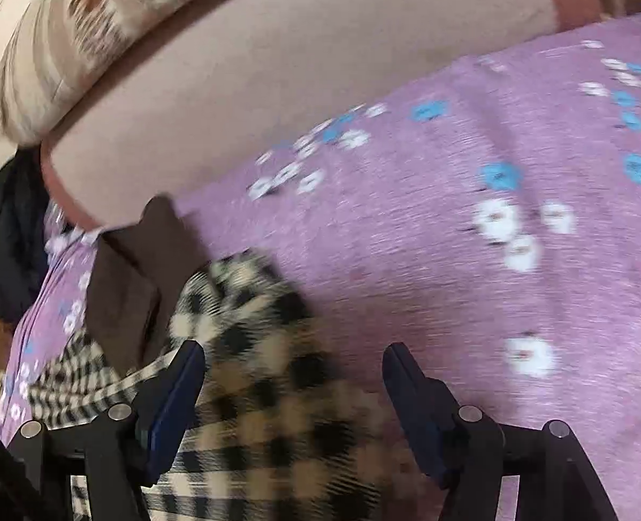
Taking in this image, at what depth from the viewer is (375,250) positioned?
0.18 meters

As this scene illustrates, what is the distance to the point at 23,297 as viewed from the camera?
1.274ft

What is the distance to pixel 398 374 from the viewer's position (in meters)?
0.10

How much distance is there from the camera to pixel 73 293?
371 mm

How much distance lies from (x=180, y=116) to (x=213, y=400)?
0.27 metres

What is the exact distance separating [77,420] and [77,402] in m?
0.02

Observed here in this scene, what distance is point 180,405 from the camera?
0.09 metres

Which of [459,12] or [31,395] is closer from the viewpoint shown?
[459,12]

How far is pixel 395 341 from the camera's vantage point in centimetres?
15.4

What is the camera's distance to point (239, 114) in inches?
11.40

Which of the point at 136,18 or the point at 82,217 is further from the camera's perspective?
the point at 82,217

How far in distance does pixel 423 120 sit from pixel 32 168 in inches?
29.59

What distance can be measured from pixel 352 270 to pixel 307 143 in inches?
5.75

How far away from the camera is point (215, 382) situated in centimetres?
15.4

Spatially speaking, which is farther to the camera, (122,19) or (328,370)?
(122,19)

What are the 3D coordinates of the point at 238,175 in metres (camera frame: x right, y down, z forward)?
(-0.078, -0.083, 0.305)

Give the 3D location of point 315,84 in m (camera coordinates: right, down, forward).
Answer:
(-0.002, -0.159, 0.268)

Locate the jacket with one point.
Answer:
(255,426)
